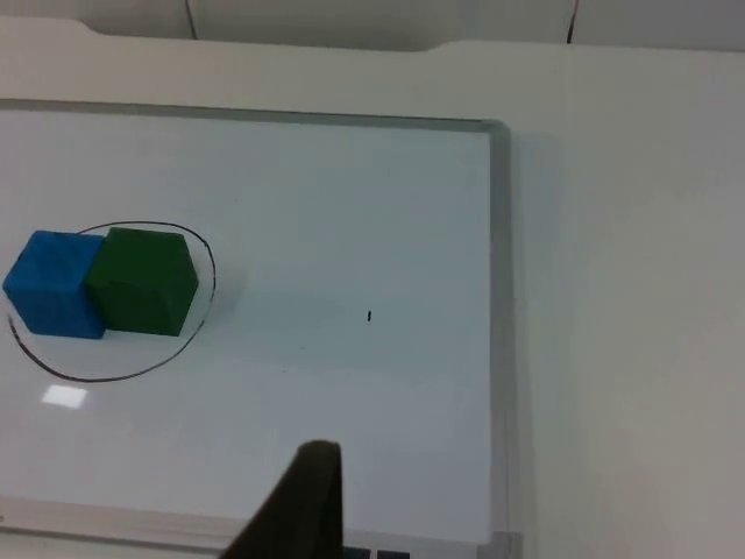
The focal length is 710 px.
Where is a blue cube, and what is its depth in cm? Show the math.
Pixel: (42, 285)
Opposite edges: (53, 232), (53, 334)
Span in the image = 334 - 232 = 102 px
Real span ≈ 6.7 cm
Distance from the camera = focal length * real span / span in the image = 710 * 6.7 / 102 = 46.6 cm
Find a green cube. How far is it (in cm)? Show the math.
Pixel: (141, 280)
Opposite edges: (88, 276), (197, 287)
Span in the image = sqrt((197 - 88)^2 + (287 - 276)^2) = 110 px
Real span ≈ 7.2 cm
Distance from the camera = focal length * real span / span in the image = 710 * 7.2 / 110 = 46.5 cm
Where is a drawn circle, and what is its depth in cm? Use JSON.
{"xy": [207, 290], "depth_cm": 50.1}
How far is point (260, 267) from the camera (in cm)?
51.6
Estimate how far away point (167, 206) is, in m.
0.561
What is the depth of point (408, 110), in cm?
64.4
